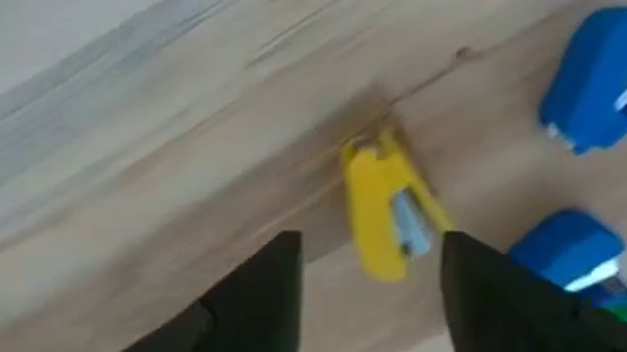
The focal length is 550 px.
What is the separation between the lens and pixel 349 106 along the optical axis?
0.154 meters

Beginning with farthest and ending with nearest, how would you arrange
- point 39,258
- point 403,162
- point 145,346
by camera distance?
point 39,258, point 403,162, point 145,346

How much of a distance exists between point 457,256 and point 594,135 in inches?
2.79

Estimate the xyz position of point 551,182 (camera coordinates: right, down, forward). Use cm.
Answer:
(7.2, 0.2, 16.3)

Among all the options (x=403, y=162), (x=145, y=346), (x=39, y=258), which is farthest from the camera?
(x=39, y=258)

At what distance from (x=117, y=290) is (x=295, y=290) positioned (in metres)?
0.100

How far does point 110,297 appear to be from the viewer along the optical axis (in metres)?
0.171

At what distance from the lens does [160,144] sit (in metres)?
0.156

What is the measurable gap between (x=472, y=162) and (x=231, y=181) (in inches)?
2.79

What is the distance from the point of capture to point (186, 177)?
0.159 m

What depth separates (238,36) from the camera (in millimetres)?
146

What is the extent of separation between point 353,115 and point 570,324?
0.096 meters

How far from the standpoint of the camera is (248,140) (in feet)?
0.512

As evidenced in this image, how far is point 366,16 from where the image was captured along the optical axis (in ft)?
0.477

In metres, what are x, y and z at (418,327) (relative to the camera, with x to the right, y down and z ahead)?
(0.034, 0.049, 0.178)

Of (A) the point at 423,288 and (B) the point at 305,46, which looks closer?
(B) the point at 305,46

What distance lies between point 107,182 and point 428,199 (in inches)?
3.61

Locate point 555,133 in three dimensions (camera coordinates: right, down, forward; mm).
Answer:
(68, -12, 152)

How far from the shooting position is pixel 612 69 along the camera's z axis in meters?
0.135

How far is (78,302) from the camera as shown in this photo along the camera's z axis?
0.562 feet

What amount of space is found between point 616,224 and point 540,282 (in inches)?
4.19

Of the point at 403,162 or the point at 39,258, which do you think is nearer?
the point at 403,162

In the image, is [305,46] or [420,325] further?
[420,325]
